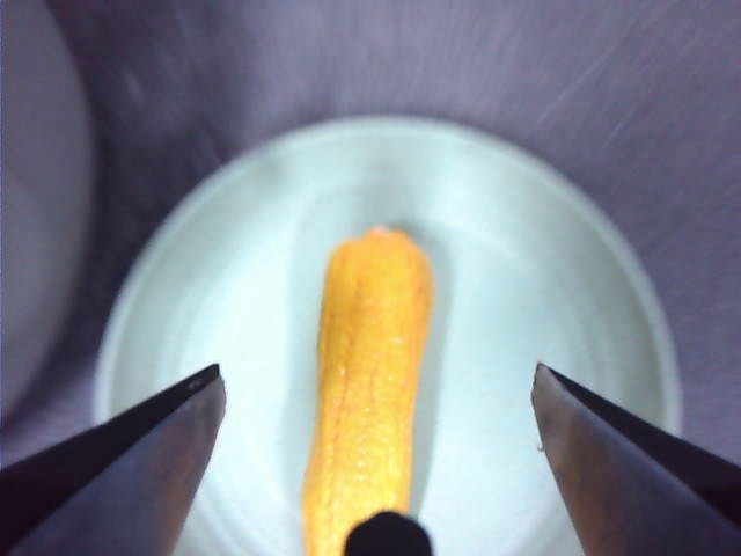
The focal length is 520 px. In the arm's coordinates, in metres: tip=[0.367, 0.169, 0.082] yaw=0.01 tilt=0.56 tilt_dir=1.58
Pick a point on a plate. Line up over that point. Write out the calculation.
Plate: at (544, 232)
Where the gripper would land: (378, 377)
Gap right in the image ~ 0.064 m
Gap up in the image ~ 0.055 m
Image right, in the arm's axes = (cos(yaw), sin(yaw)) = (cos(0.01), sin(0.01)) = (1.000, 0.010)
Image up, in the arm's axes = (-sin(yaw), cos(yaw)) = (-0.010, 1.000)
Move = gap right * image right + gap up * image up = 0.064 * (1.000, 0.010) + 0.055 * (-0.010, 1.000) = (0.063, 0.056) m
Target = tip + move = (0.367, 0.169) + (0.063, 0.056) = (0.430, 0.225) m
Distance to move = sqrt(0.063**2 + 0.056**2) = 0.084 m
Already lined up (within 0.02 m)? 0.084 >= 0.02, so no
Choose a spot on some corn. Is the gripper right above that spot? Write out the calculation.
Corn: at (372, 381)
Where the gripper would land: (378, 377)
Gap right in the image ~ -0.002 m
Gap up in the image ~ -0.002 m
Image right, in the arm's axes = (cos(yaw), sin(yaw)) = (cos(0.01), sin(0.01)) = (1.000, 0.010)
Image up, in the arm's axes = (-sin(yaw), cos(yaw)) = (-0.010, 1.000)
Move = gap right * image right + gap up * image up = -0.002 * (1.000, 0.010) + (-0.002) * (-0.010, 1.000) = (-0.002, -0.002) m
Target = tip + move = (0.367, 0.169) + (-0.002, -0.002) = (0.365, 0.167) m
Distance to move = sqrt((-0.002)**2 + (-0.002)**2) = 0.003 m
Lined up (within 0.02 m)? 0.003 < 0.02, so yes
